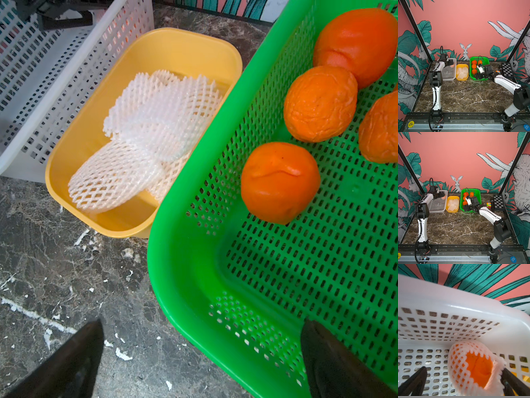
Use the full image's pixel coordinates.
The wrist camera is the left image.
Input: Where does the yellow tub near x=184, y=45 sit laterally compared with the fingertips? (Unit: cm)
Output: Best guess: 2.3 cm left.
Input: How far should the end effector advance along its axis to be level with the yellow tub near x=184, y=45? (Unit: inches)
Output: About 10.9 in along the axis.
